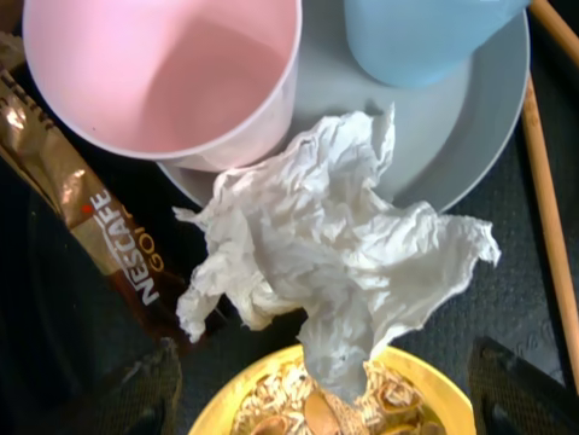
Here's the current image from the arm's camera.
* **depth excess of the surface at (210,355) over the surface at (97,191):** 3 cm
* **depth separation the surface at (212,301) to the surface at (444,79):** 3 cm
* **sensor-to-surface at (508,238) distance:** 18 cm
